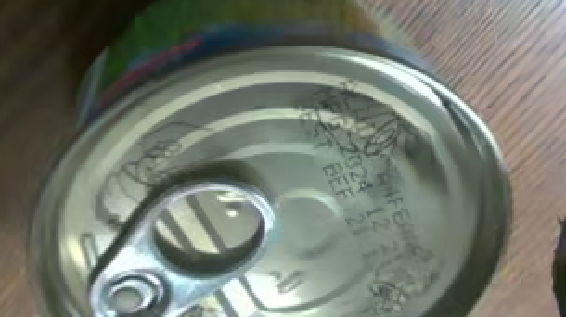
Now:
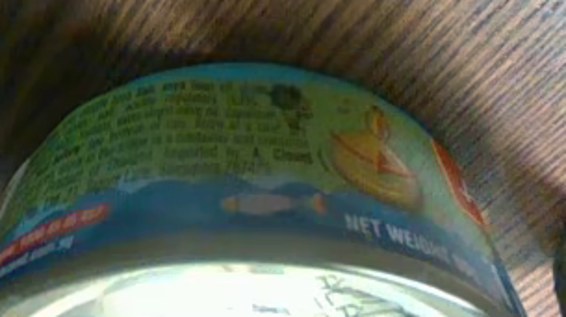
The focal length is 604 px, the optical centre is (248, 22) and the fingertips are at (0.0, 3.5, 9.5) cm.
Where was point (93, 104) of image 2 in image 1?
[161, 4]
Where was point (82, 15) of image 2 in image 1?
out of view
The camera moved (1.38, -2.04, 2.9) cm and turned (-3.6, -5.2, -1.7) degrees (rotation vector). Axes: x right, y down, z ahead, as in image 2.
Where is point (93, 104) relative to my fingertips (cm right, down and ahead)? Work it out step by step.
Match in image 1: (161, 4)
Lens distortion: small
Corrected for the turn = (161, 4) rotated by (3.6, 5.2, 1.7) degrees = (217, -36)
Shift in y = -36 - 104 = -140 px
Pixels from centre = -36 - 22 = -58 px
Depth = (focal length * move down - pixels from centre * move ahead) / shift = (604 * (-2.04) - (-58) * 2.9) / (-140) = (-1232.16 - (-168.2)) / (-140) = -1063.96 / (-140) = 7.6 cm
Right of the camera = (x - centre x) * depth / focal length = (93 - 248) * 7.6 / 604 = -2.0 cm
Down from the camera = (y - centre y) * depth / focal length = (104 - 22) * 7.6 / 604 = 1.0 cm
From the fingertips = (right, down, depth) - fingertips = (-2.0, 1.0, 7.6) - (0.0, 3.5, 9.5) = (-2.0, -2.5, -1.9) cm
Would the fingertips close on that exact spot? no
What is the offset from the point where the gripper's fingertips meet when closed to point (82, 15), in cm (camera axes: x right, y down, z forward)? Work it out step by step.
Match in image 1: out of view, so can't triangulate
Estimated depth: about 7.8 cm
Right of the camera = (x - centre x) * depth / focal length = (82 - 248) * 7.8 / 604 = -2.1 cm
Down from the camera = (y - centre y) * depth / focal length = (15 - 22) * 7.8 / 604 = -0.1 cm
From the fingertips = (right, down, depth) - fingertips = (-2.1, -0.1, 7.8) - (0.0, 3.5, 9.5) = (-2.1, -3.6, -1.7) cm
Would the fingertips close on that exact spot? no
